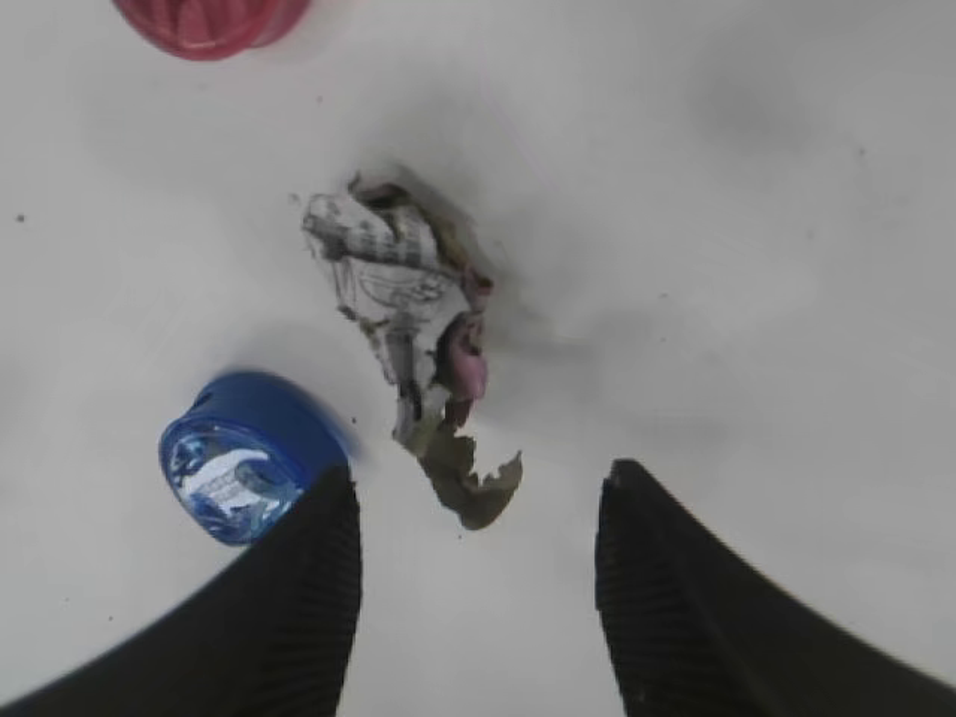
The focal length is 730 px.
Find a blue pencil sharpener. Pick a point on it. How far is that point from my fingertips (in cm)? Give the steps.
Where the fingertips would meet: pixel (474, 485), depth ≈ 12.1 cm
Blue pencil sharpener: pixel (254, 444), depth ≈ 16.9 cm
Forward = object depth - fingertip depth = 16.9 - 12.1 = 4.8 cm
Right of the fingertips ≈ -5.1 cm
Down from the fingertips ≈ 0.1 cm
Straight-line distance = √(forward² + right² + down²) = √(4.8² + (-5.1)² + 0.1²) = 7.0 cm
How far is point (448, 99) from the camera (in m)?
0.143
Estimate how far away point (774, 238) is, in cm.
14.4
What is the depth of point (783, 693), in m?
0.061
